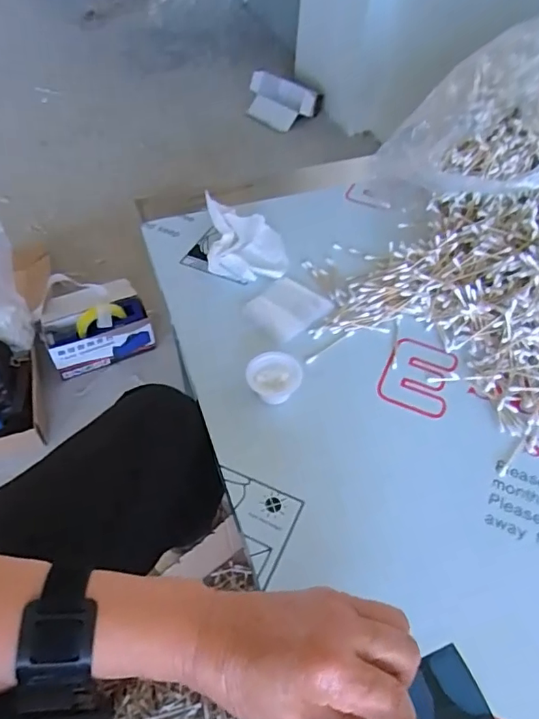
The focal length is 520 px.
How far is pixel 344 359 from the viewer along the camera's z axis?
553 millimetres

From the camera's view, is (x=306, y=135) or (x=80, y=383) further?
(x=306, y=135)

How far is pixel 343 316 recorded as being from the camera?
58.7 centimetres

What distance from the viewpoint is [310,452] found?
0.520m

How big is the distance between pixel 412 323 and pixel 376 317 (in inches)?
1.64

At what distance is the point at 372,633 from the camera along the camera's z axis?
273 millimetres

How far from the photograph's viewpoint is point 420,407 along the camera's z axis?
523mm

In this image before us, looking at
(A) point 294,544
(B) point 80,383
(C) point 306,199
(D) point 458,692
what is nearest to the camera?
(D) point 458,692

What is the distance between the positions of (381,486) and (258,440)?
131mm

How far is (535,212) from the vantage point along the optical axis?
57.3 centimetres

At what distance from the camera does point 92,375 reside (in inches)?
43.93

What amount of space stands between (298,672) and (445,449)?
29.7 cm

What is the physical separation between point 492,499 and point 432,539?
0.067m

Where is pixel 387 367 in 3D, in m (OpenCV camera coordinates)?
(0.125, 0.008, 0.549)

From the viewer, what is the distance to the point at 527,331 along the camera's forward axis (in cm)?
52.6

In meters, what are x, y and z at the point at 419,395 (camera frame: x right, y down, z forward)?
(0.154, 0.037, 0.532)

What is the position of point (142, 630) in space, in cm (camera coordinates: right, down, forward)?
(-6.6, 14.0, 26.8)

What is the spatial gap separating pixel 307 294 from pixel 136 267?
828 mm

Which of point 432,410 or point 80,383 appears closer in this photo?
point 432,410

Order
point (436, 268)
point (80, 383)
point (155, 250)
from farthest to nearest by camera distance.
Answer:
point (80, 383)
point (155, 250)
point (436, 268)

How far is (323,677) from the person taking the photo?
0.809 ft

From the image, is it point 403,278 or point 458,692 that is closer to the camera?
point 458,692
